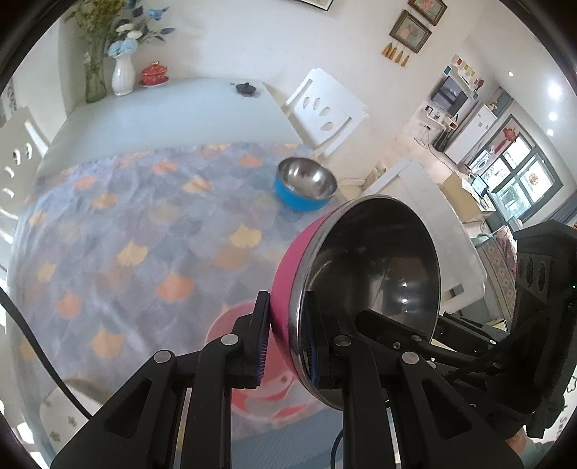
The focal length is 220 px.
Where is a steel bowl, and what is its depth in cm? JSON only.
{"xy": [305, 186], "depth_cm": 42.8}
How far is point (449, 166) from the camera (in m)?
3.510
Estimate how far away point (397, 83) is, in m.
0.915
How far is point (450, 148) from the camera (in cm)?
351.4
